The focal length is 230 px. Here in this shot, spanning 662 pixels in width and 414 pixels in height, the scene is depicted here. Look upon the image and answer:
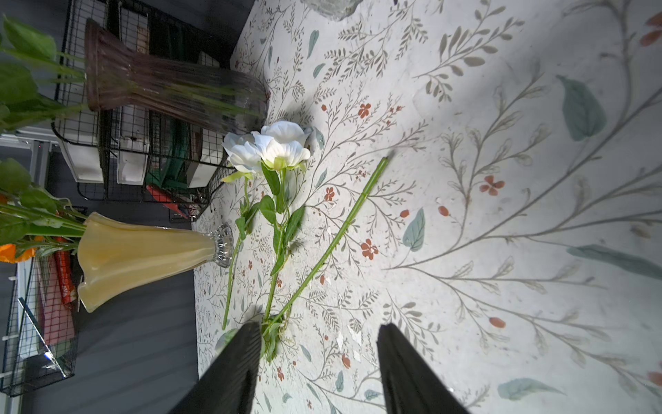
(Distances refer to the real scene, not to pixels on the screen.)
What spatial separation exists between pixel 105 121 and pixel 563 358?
545mm

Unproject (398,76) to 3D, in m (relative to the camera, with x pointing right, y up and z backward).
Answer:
(0.067, 0.101, -0.199)

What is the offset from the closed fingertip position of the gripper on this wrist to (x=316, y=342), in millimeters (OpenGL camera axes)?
(-6, -106, -184)

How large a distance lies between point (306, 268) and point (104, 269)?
31.4 cm

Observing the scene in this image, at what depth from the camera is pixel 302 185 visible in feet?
1.003

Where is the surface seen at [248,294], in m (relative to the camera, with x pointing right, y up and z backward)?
(-0.136, -0.161, -0.434)

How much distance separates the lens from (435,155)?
17.4cm

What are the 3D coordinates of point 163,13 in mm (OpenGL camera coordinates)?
(-316, 354, -465)

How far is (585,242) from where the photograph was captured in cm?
11.6

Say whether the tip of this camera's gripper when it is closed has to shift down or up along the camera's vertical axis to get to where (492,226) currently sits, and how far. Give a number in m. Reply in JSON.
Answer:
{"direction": "up", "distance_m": 0.036}

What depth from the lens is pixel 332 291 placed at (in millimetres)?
258

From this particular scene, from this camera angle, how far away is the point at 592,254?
0.115m

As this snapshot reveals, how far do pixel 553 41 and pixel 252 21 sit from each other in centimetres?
46.8

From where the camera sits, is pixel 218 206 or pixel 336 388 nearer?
pixel 336 388

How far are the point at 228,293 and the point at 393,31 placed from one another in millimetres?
514

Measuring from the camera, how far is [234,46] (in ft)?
1.820

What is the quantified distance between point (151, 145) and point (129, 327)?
0.586 metres

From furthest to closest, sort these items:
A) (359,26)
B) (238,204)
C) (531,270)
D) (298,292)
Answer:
1. (238,204)
2. (298,292)
3. (359,26)
4. (531,270)

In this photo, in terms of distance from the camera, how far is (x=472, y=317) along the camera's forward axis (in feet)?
0.505

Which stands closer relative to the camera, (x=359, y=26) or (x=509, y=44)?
(x=509, y=44)

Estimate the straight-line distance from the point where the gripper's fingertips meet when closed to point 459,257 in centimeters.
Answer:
11.7

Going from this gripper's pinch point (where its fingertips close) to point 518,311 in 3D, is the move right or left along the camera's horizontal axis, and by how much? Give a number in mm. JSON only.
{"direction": "right", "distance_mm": 116}

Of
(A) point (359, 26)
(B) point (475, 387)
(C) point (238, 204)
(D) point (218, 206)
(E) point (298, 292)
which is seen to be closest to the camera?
(B) point (475, 387)

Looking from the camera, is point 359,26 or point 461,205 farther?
point 359,26

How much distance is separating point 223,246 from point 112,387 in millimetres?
527

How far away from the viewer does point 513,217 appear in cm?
13.8

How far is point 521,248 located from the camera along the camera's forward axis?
0.135 meters
